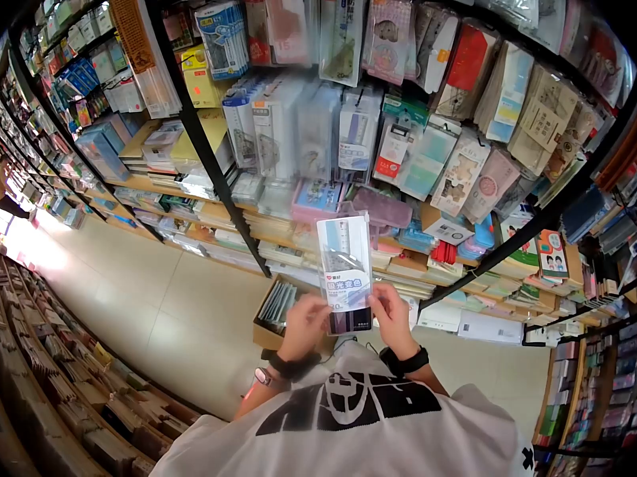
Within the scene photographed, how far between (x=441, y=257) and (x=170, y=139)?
39.33 inches

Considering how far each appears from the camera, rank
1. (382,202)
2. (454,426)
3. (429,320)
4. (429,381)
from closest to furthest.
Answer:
1. (454,426)
2. (429,381)
3. (382,202)
4. (429,320)

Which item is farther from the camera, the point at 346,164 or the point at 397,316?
the point at 346,164

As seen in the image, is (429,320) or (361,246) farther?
(429,320)

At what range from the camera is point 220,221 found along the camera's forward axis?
39.11 inches

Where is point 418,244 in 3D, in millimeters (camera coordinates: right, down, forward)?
(302, 16, 702)

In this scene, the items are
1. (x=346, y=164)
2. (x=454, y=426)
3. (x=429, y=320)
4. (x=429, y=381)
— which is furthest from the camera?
(x=429, y=320)

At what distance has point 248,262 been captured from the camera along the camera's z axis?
1.355 meters

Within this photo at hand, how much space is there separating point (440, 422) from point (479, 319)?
1.477 metres

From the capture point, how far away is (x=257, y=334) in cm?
119.0

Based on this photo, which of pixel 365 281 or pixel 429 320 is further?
pixel 429 320

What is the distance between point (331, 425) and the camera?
0.205 metres

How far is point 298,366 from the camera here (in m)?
0.390

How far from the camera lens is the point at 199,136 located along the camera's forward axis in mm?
542

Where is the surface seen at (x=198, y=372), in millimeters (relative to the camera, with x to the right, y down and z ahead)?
(-659, 730, 1086)

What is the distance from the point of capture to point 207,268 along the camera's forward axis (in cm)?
151.7

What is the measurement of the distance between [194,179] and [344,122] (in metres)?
0.543

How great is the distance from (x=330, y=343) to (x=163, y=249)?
4.443 ft

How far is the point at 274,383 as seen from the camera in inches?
13.95

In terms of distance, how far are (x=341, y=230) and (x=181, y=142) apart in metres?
0.653

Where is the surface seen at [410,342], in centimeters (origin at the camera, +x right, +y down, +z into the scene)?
(15.8, 17.4, 37.0)

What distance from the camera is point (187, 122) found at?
1.608 feet

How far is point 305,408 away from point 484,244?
2.200ft
